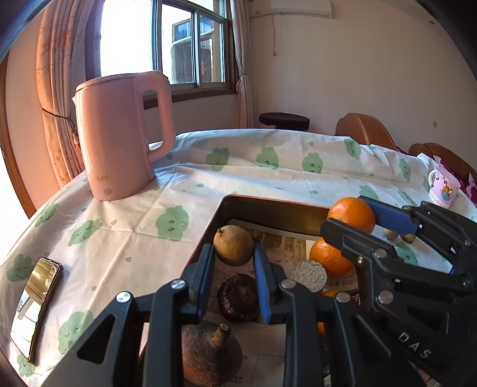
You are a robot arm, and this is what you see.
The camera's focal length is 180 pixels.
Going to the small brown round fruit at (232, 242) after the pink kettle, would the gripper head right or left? Right.
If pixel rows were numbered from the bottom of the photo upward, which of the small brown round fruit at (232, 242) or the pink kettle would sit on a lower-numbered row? The small brown round fruit.
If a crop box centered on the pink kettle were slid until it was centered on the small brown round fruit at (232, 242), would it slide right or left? Right.
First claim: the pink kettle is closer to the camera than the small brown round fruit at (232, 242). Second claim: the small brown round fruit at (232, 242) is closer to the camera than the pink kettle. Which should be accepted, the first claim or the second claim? The second claim.
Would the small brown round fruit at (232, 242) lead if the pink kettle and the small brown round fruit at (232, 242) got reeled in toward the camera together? Yes.
